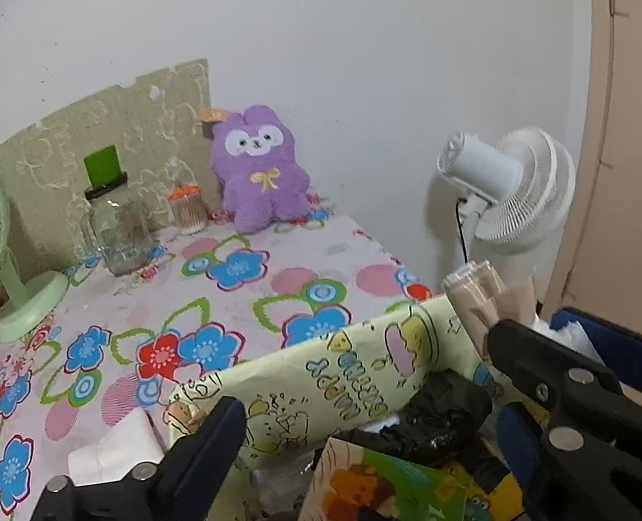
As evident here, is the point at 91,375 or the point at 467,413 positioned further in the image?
the point at 91,375

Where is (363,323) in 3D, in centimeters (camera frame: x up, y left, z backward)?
(-3.2, -2.1, -17.0)

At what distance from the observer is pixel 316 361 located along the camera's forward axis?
163mm

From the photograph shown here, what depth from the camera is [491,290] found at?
11.6 cm

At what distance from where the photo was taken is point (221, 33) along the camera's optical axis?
0.477 metres

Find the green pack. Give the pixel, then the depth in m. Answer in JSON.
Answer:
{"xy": [383, 515], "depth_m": 0.109}

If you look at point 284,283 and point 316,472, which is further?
point 284,283

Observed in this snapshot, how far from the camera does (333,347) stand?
16.5cm

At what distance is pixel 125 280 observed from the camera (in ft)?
1.471

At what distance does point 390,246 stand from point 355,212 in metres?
0.137

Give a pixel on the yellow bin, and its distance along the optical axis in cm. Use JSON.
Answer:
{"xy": [344, 375], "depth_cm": 17.2}

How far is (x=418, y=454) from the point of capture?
14.8 centimetres

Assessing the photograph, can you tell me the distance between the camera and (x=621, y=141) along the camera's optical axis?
67.4 cm

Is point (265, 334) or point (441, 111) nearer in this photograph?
point (265, 334)

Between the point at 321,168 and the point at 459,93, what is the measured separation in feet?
1.210

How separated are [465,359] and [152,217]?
22.54 inches

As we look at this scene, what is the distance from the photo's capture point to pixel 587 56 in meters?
0.692

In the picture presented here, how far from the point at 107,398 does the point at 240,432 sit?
0.841 ft

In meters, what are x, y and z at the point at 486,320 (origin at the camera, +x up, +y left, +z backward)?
(-0.021, -0.060, -0.114)
